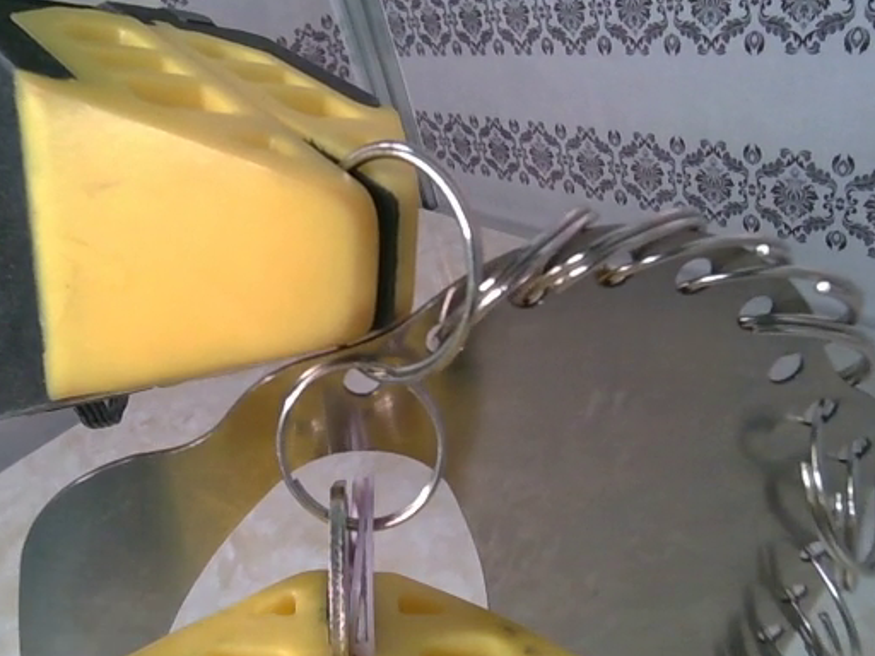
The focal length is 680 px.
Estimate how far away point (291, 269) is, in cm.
6.5
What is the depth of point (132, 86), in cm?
7.4
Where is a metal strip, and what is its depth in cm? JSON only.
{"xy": [364, 41], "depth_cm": 74.6}
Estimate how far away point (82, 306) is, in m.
0.069
